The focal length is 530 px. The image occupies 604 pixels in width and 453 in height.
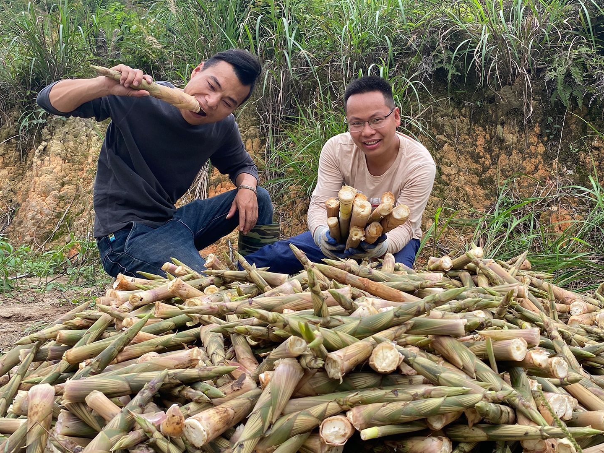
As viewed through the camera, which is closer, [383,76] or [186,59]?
[383,76]

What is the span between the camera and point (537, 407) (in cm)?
97

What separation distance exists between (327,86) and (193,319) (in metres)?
3.53

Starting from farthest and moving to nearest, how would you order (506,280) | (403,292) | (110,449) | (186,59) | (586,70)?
(186,59) → (586,70) → (506,280) → (403,292) → (110,449)

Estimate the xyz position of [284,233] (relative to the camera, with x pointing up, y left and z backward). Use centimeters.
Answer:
(-5, 15, -439)

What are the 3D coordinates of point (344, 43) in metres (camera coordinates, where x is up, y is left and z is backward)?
(1.50, -0.35, -4.34)

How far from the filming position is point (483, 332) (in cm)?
107

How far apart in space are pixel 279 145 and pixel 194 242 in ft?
4.62

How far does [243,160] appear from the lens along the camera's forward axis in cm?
351

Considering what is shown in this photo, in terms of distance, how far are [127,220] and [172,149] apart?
0.50m

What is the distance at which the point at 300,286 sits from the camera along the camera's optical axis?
1.29 metres

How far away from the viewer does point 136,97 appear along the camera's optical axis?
2.76 metres

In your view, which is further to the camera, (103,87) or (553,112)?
(553,112)

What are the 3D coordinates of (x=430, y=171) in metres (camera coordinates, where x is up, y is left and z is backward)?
(0.30, -0.71, -2.92)

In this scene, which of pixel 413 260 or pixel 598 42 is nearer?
pixel 413 260

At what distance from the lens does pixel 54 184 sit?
5.28 m

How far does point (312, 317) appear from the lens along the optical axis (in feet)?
3.36

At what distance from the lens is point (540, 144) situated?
4.10 m

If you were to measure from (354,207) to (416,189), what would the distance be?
920 millimetres

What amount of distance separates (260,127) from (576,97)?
8.33 ft

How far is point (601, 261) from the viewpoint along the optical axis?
128 inches

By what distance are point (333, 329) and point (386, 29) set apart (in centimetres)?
386

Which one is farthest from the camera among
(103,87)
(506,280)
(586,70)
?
(586,70)
